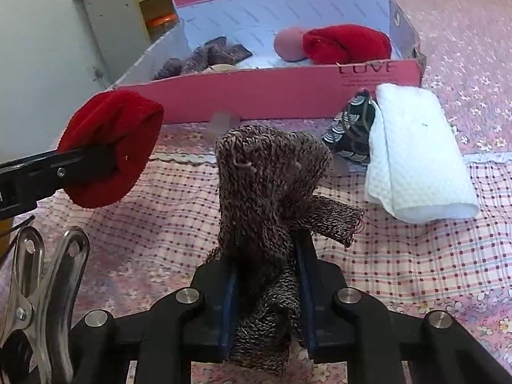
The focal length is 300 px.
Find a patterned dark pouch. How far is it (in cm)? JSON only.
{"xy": [351, 125], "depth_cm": 17.9}
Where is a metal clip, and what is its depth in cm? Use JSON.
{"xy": [44, 302], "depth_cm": 5.7}
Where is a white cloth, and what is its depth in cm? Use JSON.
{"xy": [414, 151], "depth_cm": 15.8}
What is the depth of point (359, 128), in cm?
17.8
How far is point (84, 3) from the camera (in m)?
1.16
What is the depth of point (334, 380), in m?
0.11
